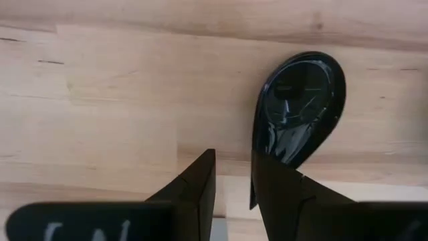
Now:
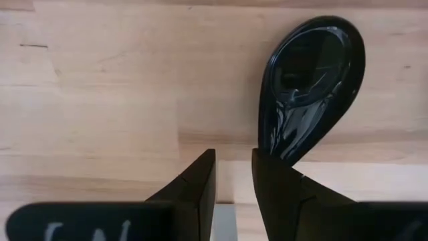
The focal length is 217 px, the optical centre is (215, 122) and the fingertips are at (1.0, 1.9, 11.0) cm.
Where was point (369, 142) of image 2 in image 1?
[352, 163]
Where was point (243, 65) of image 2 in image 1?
[239, 89]
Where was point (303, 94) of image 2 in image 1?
[294, 115]
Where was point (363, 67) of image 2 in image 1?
[344, 97]
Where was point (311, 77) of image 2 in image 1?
[300, 102]
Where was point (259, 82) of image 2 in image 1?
[254, 105]
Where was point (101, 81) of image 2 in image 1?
[109, 96]
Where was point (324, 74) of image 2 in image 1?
[310, 100]
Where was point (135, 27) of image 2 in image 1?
[145, 50]
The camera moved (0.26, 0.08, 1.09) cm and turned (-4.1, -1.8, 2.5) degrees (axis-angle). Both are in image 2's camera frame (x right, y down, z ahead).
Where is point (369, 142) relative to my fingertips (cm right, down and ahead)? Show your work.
In image 1: (352, 163)
Lens distortion: small
Corrected for the turn = (352, 163) rotated by (4.1, 1.8, -2.5) degrees = (362, 142)
Parallax in x = 362 − 369 = -7 px, too small to triangulate
Depth ≈ 13.2 cm
Right of the camera = (x − centre x) × depth / focal length = (369 − 215) × 13.2 / 217 = 9.4 cm
Down from the camera = (y − centre y) × depth / focal length = (142 − 122) × 13.2 / 217 = 1.2 cm
From the fingertips = (right, down, depth) − fingertips = (9.4, 1.2, 13.2) − (1.0, 1.9, 11.0) = (8.4, -0.7, 2.2) cm
Between the fingers? no
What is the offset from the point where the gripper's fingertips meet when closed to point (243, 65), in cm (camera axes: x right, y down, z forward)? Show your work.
In image 1: (239, 89)
Lens distortion: small
Corrected for the turn = (239, 89) rotated by (4.1, 1.8, -2.5) degrees = (244, 72)
Parallax in y = 72 − 65 = 7 px, too small to triangulate
Depth ≈ 11.1 cm
Right of the camera = (x − centre x) × depth / focal length = (243 − 215) × 11.1 / 217 = 1.4 cm
Down from the camera = (y − centre y) × depth / focal length = (65 − 122) × 11.1 / 217 = -2.9 cm
From the fingertips = (right, down, depth) − fingertips = (1.4, -2.9, 11.1) − (1.0, 1.9, 11.0) = (0.4, -4.8, 0.1) cm
Between the fingers? no
